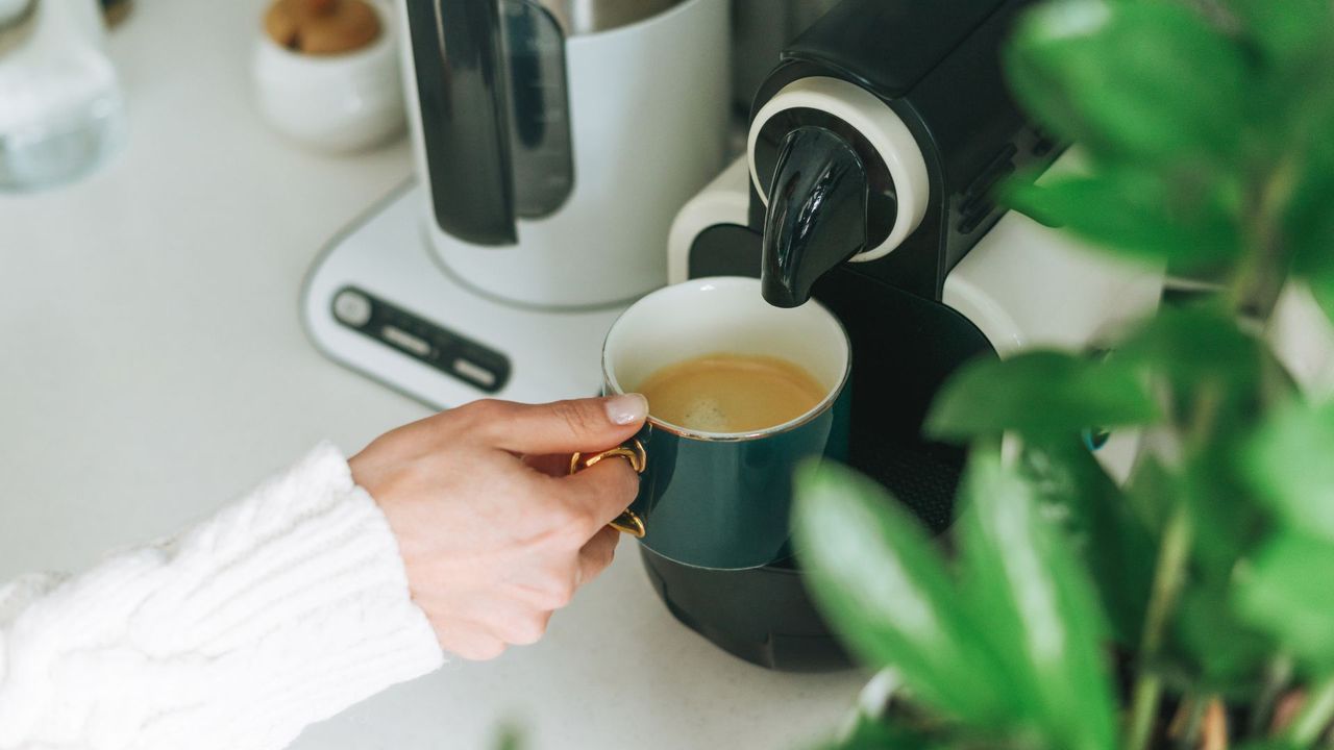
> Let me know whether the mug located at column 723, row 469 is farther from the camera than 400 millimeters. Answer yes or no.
yes
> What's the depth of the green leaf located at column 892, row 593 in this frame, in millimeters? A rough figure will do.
Depth: 453 millimeters.
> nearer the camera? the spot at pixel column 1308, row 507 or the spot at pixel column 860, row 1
The spot at pixel column 1308, row 507 is closer.
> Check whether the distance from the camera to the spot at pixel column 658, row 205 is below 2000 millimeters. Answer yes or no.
yes
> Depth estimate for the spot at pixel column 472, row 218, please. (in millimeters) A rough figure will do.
About 857 millimeters from the camera.
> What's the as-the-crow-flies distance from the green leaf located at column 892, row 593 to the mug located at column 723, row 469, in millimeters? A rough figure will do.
They're about 250 millimeters apart.
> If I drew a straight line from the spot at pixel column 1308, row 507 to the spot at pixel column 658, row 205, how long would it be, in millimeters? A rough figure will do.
Estimated: 531 millimeters.
